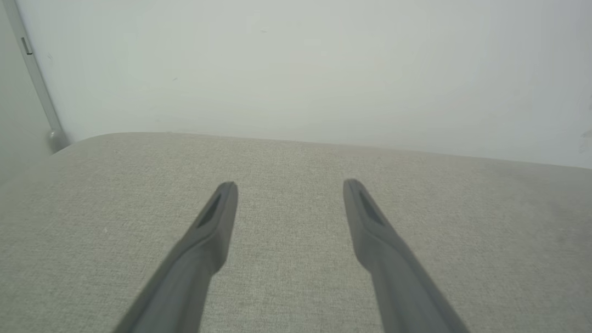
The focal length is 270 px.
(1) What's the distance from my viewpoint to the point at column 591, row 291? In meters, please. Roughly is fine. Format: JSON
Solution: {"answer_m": 0.23}
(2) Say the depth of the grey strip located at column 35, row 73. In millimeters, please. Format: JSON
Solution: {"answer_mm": 649}
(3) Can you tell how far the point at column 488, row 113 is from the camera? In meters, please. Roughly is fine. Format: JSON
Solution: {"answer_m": 0.64}
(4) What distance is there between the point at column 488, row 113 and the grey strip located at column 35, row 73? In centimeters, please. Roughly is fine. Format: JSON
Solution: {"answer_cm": 112}
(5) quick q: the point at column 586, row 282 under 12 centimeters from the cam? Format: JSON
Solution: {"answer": false}
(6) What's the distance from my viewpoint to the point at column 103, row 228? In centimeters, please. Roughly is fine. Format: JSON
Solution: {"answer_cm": 27}
